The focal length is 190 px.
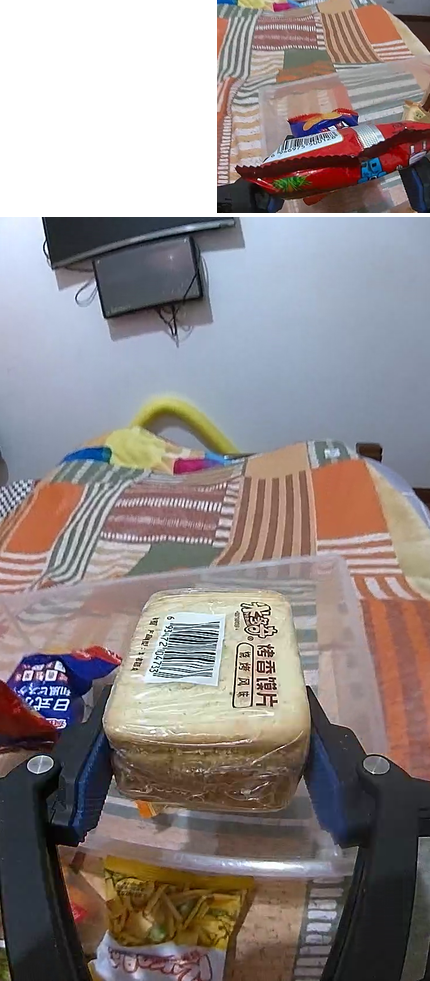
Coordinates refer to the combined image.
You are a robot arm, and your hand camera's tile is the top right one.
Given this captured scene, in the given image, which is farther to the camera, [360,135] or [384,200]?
[384,200]

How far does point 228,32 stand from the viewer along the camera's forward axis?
494 mm

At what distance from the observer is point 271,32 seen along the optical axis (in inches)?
18.97

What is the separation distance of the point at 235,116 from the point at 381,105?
0.221m

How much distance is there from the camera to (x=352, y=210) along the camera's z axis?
0.176m

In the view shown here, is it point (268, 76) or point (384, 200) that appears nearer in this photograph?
point (384, 200)

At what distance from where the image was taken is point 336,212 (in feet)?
0.575

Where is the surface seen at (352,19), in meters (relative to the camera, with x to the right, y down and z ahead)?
(0.089, -0.277, 0.558)

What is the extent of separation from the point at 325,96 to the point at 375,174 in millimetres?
216

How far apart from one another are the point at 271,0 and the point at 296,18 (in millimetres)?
238

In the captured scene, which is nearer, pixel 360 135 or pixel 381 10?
pixel 360 135

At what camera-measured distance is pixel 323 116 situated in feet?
0.599

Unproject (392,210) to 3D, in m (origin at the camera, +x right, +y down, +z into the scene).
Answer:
(0.048, 0.079, 0.121)

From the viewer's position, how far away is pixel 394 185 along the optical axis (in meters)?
0.192

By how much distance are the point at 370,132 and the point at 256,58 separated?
424 mm

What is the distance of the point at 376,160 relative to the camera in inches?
3.10

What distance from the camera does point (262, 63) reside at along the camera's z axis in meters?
0.436
